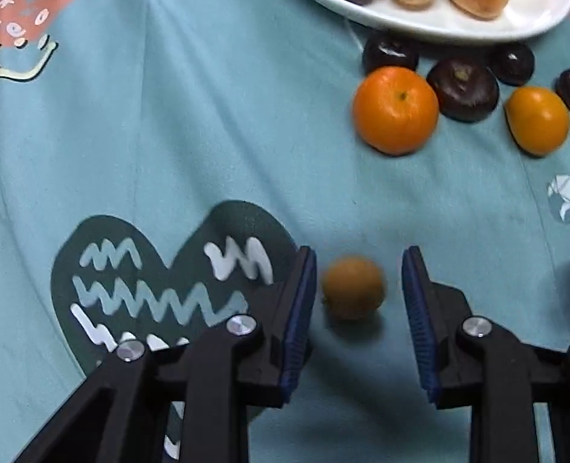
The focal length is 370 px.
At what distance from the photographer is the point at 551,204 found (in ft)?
0.56

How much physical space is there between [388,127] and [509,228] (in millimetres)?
87

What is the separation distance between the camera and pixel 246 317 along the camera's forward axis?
9.0 cm

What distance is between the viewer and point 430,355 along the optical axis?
0.08 meters

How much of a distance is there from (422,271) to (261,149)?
119 mm

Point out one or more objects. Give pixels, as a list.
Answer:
- small fruit (354,287)

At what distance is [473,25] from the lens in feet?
0.64

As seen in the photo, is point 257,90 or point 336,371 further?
point 257,90

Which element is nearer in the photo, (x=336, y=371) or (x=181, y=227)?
(x=336, y=371)

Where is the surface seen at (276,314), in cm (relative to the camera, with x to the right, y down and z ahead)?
(-0.3, 2.1, 9.4)

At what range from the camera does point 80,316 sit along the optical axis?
0.17 meters

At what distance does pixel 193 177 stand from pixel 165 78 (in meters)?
0.07

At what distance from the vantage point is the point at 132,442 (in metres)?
0.06

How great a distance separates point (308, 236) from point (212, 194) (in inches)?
2.08

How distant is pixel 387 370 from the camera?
0.525ft

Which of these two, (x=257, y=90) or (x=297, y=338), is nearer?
(x=297, y=338)

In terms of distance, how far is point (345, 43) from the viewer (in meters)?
0.20

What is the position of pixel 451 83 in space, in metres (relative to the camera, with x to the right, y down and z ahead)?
(0.090, -0.080, 0.176)
